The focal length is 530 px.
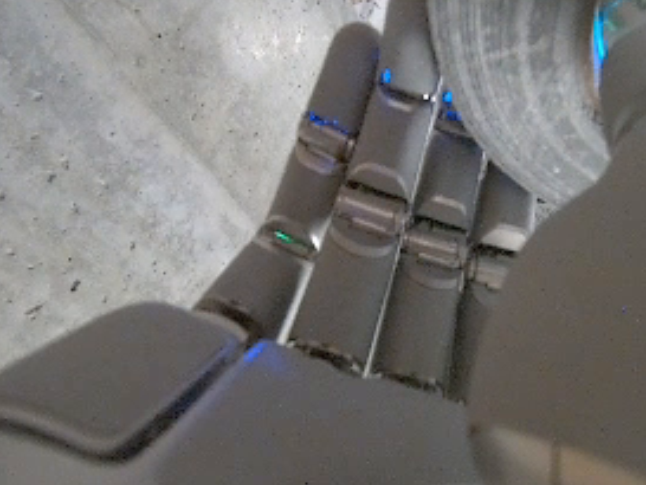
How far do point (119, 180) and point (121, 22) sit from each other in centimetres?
13.4

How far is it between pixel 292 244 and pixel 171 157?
0.504 meters

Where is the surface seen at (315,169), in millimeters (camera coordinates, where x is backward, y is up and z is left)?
(-129, 16, 1)

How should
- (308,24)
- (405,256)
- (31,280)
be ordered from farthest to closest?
1. (308,24)
2. (31,280)
3. (405,256)

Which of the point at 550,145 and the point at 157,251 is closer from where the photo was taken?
the point at 550,145

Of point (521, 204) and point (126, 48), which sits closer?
point (521, 204)

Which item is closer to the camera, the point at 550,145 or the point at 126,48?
the point at 550,145

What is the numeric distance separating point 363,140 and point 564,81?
0.049 m

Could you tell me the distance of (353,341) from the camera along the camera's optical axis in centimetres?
11.2

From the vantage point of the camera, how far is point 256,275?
0.118 metres

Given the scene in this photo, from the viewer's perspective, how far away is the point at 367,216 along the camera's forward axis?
0.122 m

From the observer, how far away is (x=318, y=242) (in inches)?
4.93

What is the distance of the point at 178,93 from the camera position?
1.974 feet

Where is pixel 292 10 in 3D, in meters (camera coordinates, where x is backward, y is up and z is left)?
(-0.736, 0.286, 0.034)

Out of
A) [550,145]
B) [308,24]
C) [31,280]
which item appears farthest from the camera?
[308,24]

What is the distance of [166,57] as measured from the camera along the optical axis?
22.95 inches

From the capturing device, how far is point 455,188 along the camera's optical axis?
0.425 ft

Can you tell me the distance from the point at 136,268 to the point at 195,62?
21.2cm

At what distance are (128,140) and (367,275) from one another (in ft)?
1.597

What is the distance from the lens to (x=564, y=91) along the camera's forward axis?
0.093m

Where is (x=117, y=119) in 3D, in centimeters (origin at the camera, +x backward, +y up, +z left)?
(-54.6, 10.5, 18.4)

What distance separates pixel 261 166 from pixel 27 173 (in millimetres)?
286

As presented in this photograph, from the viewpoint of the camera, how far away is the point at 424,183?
0.130 m
